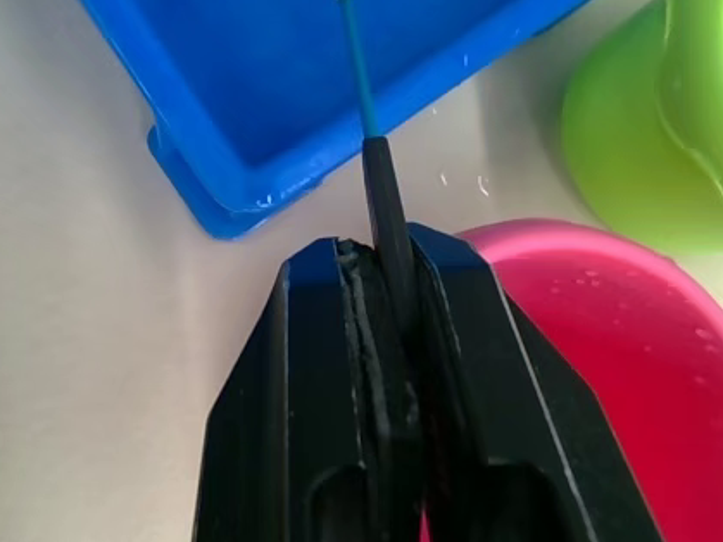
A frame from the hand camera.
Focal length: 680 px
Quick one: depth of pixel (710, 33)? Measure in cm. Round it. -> The depth is 17cm.
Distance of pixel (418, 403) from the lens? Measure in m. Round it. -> Estimated at 0.07m.
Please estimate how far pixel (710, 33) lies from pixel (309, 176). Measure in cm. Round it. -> About 11cm apart.
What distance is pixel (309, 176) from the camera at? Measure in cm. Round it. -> Roughly 17cm from the viewpoint.
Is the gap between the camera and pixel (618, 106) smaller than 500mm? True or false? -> True.
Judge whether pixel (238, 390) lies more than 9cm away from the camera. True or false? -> False.
